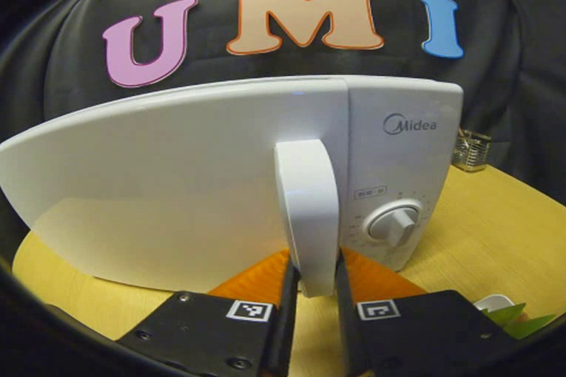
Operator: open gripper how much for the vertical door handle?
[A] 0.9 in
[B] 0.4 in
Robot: [A]
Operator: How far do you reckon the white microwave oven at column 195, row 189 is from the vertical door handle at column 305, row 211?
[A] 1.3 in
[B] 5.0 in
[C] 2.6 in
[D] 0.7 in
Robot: [C]
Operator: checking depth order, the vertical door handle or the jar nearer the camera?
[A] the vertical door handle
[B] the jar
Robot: [A]
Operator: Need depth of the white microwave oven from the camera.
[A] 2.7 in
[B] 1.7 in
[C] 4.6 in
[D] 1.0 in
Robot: [C]
